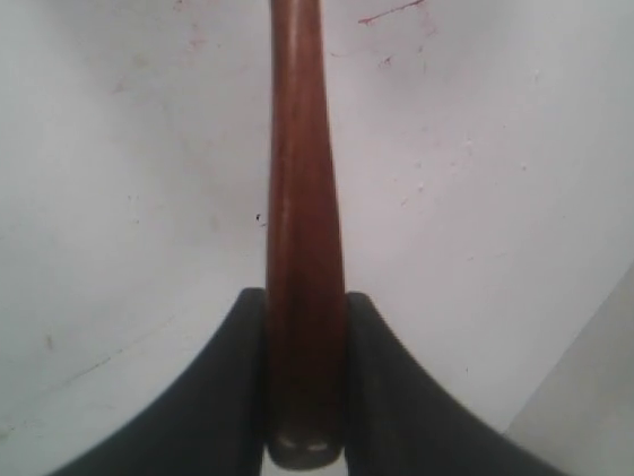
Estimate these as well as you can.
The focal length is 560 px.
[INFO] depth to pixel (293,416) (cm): 11
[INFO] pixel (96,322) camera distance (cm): 23
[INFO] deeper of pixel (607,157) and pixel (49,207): pixel (607,157)
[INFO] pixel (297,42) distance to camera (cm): 11
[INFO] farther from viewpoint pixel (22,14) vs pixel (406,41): pixel (406,41)
